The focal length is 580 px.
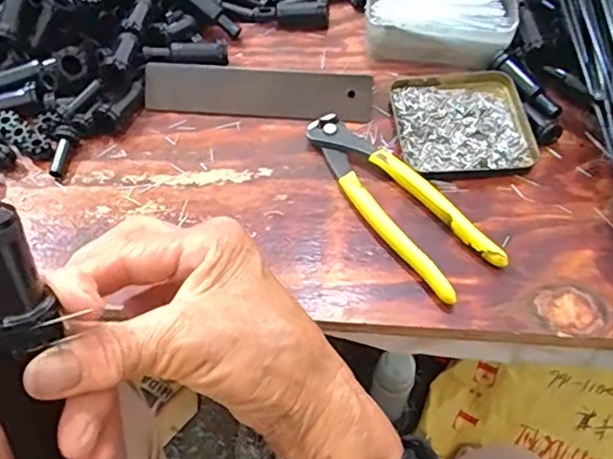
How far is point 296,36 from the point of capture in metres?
0.506

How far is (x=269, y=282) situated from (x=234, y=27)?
1.052ft

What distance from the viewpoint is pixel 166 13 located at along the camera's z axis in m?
0.488

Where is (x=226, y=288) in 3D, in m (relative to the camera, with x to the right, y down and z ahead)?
(-0.033, 0.024, 0.237)

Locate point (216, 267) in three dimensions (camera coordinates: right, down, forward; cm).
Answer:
(-3.8, 1.6, 24.1)

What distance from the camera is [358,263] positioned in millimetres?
375

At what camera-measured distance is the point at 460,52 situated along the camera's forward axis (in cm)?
47.1

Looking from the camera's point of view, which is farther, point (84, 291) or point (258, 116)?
point (258, 116)

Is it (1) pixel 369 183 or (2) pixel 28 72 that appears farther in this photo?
(2) pixel 28 72

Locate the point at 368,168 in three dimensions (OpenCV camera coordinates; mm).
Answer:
(45, -45, 417)

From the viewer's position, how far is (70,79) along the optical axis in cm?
44.7

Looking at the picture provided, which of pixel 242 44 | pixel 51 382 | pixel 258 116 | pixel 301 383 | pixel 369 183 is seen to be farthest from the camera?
pixel 242 44

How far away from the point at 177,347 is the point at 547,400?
0.882 metres

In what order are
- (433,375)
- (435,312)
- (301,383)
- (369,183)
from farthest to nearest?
1. (433,375)
2. (369,183)
3. (435,312)
4. (301,383)

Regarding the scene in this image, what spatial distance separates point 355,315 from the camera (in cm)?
35.3

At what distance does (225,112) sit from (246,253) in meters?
0.233

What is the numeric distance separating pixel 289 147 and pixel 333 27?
0.490ft

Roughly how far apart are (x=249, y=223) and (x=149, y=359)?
18.5 centimetres

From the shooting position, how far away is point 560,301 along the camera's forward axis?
35.6 cm

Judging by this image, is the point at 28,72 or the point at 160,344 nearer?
the point at 160,344

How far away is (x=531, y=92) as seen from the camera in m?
0.436

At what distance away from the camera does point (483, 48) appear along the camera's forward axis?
18.23 inches

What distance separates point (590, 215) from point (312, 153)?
0.197m
